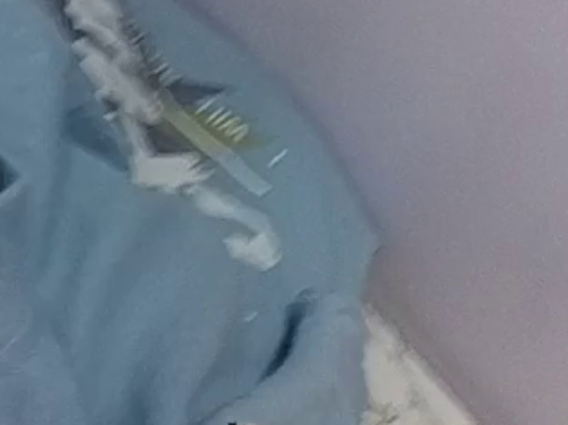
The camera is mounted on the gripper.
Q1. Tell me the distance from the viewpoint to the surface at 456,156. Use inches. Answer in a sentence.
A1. The surface at 456,156 sits 17.1 inches from the camera.

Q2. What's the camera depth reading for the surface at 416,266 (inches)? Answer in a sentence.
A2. The surface at 416,266 is at a depth of 19.0 inches.

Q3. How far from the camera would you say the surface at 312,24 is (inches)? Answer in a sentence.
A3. The surface at 312,24 sits 17.8 inches from the camera.

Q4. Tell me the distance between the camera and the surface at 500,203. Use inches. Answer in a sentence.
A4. Seen from the camera, the surface at 500,203 lies at a depth of 17.0 inches.

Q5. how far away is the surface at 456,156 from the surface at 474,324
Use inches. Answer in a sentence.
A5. distance from the surface at 474,324 to the surface at 456,156 is roughly 5.4 inches

